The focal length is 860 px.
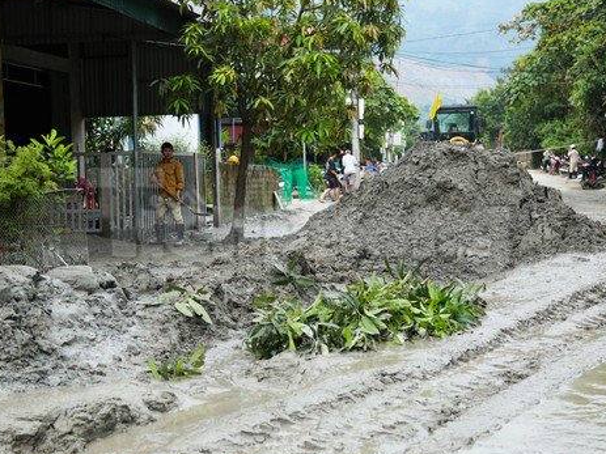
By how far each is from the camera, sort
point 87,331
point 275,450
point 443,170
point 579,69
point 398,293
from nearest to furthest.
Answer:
1. point 275,450
2. point 87,331
3. point 398,293
4. point 443,170
5. point 579,69

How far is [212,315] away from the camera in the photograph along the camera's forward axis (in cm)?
744

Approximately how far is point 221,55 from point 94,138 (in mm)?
7414

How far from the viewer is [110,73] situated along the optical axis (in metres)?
17.1

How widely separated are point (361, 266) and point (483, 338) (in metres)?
3.48

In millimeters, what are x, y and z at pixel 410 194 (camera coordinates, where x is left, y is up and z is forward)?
(-1592, 487, 12890)

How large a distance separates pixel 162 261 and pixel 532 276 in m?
4.86

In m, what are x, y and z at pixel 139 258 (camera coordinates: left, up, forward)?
(2.31, -0.44, 12.10)

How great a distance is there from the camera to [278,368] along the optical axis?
6128mm

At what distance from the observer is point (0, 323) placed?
5915 mm

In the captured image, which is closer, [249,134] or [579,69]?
[249,134]

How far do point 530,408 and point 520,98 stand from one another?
27.0 metres

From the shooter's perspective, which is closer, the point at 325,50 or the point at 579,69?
the point at 325,50

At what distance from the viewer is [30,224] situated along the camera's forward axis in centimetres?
860

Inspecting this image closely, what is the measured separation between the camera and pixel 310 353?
6.51 m

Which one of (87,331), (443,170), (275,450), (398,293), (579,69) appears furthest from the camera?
(579,69)

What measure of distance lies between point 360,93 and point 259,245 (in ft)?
14.1

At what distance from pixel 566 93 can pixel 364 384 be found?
1392 inches

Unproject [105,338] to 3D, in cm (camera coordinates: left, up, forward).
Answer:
(148, -84, 642)

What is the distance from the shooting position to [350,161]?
26.7 meters

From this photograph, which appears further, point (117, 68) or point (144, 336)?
point (117, 68)

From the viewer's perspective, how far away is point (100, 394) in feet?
16.8

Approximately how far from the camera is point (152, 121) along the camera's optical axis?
899 inches
